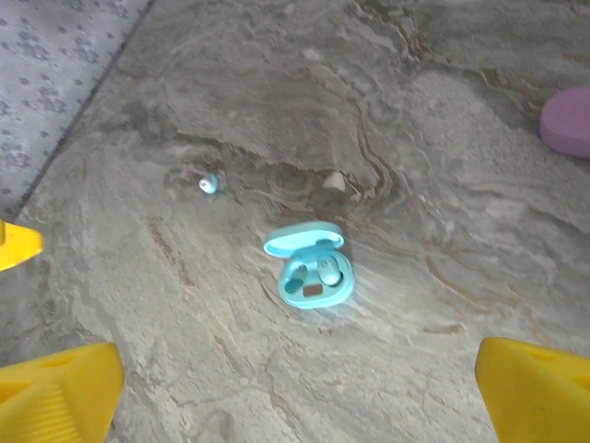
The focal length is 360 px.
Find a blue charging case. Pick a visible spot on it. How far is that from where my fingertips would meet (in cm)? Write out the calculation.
Where the fingertips would meet: at (300, 358), depth ≈ 9.3 cm
Blue charging case: at (304, 244), depth ≈ 27.0 cm
Forward = object depth - fingertip depth = 27.0 - 9.3 = 17.7 cm
Right of the fingertips ≈ 0.5 cm
Down from the fingertips ≈ -1.9 cm
Straight-line distance = √(forward² + right² + down²) = √(17.7² + 0.5² + (-1.9)²) = 17.8 cm
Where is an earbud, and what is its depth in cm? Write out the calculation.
Position in the image: (328, 269)
Opposite edges: (323, 258), (334, 285)
Apparent span = √((334 - 323)² + (285 - 258)²) = 29 px
Actual span ≈ 2.1 cm
Distance = focal length · actual span / apparent span = 360 · 2.1 / 29 = 26.1 cm
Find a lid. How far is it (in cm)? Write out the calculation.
Position in the image: (286, 240)
Opposite edges: (263, 246), (341, 231)
Apparent span = √((341 - 263)² + (246 - 231)²) = 79 px
Actual span ≈ 5.8 cm
Distance = focal length · actual span / apparent span = 360 · 5.8 / 79 = 26.4 cm
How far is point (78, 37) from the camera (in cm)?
65.6
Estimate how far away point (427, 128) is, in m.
0.30
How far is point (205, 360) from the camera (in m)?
0.30
